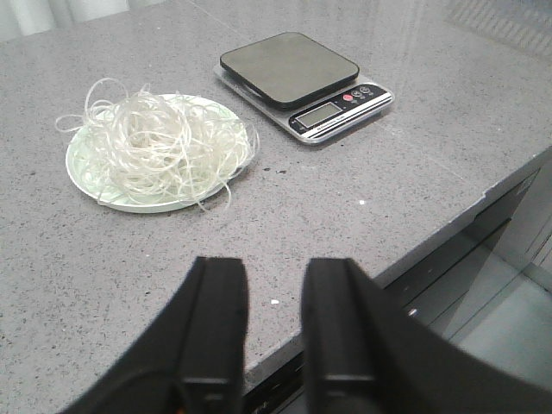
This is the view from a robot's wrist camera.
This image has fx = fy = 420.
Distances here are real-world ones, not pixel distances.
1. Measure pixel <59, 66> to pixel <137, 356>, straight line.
Around 62.7 centimetres.
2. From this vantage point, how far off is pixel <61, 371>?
The camera is 29.5 centimetres from pixel <61, 371>.
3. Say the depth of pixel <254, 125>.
About 49.8 centimetres.
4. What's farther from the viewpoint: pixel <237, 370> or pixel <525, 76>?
I'd go with pixel <525, 76>.
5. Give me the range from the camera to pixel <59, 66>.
Roughly 59.8 centimetres from the viewpoint.
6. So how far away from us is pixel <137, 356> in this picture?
It's 7.5 centimetres away.
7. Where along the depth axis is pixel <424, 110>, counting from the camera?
I'd say 52.6 centimetres.
